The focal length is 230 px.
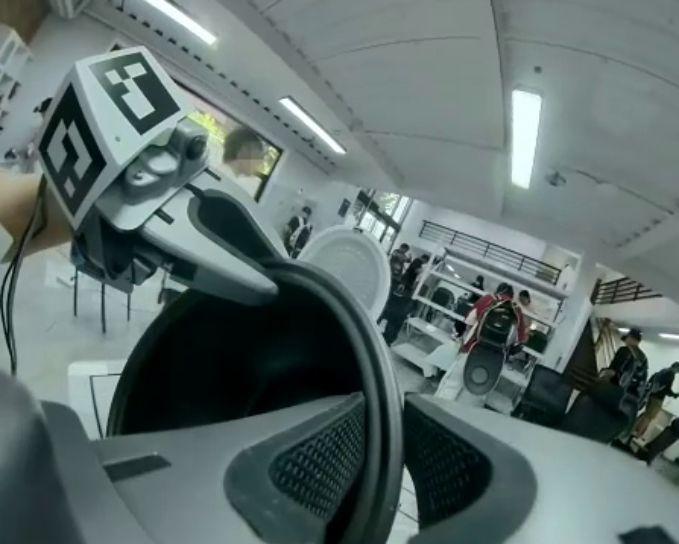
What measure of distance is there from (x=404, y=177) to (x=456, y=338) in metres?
2.84

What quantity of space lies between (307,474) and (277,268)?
0.391ft

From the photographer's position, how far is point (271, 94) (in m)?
3.02

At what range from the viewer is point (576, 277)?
206.8 centimetres

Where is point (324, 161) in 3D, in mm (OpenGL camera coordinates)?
(-379, 2336, -4685)

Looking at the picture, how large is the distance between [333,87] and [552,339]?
13.616 ft

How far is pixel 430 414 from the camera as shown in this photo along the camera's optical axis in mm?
77

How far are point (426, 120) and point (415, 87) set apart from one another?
1.507 ft

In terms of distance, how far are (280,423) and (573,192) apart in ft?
9.97

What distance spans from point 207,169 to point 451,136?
2698 millimetres

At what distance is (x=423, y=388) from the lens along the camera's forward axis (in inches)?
95.29

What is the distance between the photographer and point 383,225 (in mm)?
4907

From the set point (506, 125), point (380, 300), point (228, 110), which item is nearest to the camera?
point (380, 300)

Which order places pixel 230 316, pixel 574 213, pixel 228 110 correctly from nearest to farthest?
pixel 230 316 → pixel 574 213 → pixel 228 110

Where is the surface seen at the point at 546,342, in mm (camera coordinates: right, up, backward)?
(2595, -910, -2093)

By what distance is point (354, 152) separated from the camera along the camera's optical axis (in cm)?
349.0

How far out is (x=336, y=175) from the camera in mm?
4802

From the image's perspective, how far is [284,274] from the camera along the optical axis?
0.15 metres

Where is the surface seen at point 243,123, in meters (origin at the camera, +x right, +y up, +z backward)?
(-1.803, 2.627, -3.716)

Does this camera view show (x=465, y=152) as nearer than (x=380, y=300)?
No

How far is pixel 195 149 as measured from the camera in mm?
150

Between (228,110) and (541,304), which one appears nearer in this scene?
(541,304)

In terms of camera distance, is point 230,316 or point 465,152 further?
point 465,152
